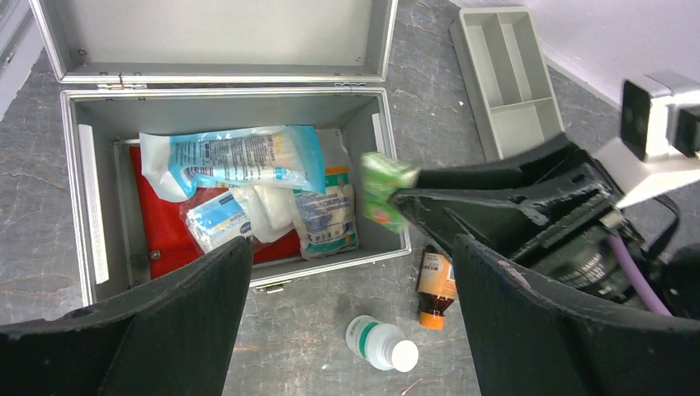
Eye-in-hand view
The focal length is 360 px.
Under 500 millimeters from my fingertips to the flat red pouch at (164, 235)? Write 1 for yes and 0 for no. 1
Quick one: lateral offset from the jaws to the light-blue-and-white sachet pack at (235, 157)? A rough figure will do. 0.11 meters to the left
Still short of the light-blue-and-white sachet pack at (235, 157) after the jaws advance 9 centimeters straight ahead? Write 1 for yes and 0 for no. 1
